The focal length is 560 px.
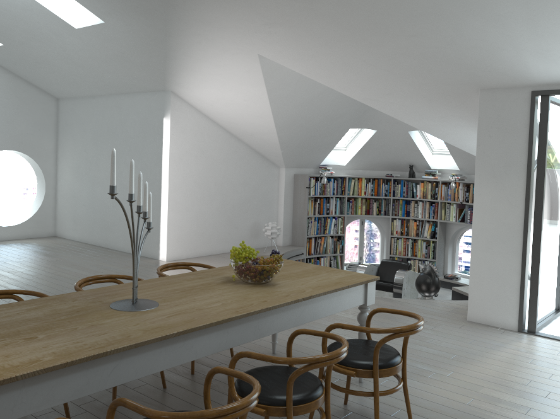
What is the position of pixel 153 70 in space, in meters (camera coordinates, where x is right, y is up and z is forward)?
(-1.79, 1.98, 7.87)

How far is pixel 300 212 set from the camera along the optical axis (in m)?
10.6

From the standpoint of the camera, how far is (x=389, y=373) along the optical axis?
3293 mm

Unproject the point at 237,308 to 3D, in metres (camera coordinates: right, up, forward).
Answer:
(-0.24, -0.55, 3.16)

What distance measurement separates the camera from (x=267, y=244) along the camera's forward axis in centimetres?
1043

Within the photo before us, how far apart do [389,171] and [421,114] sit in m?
4.67

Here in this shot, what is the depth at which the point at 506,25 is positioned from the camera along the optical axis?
467cm

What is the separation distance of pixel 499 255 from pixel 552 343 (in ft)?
3.13

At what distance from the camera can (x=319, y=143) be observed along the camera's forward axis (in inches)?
392

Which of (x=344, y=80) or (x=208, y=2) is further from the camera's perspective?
(x=344, y=80)

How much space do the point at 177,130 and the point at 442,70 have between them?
14.4ft

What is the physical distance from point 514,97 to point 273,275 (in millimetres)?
3407

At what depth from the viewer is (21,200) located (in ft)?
56.4

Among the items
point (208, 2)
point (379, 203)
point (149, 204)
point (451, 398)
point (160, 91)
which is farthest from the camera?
point (379, 203)

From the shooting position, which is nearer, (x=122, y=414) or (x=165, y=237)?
(x=122, y=414)

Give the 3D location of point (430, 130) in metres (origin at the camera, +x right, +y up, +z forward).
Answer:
(1.92, 1.00, 7.06)

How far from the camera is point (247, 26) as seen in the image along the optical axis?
5968 mm

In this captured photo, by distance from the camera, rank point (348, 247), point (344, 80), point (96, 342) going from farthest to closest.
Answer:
point (348, 247)
point (344, 80)
point (96, 342)

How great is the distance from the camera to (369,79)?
6265 millimetres

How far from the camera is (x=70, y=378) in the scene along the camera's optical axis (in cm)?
235

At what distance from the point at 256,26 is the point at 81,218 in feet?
19.1

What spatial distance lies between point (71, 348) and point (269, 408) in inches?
38.0

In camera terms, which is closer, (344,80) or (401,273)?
(344,80)
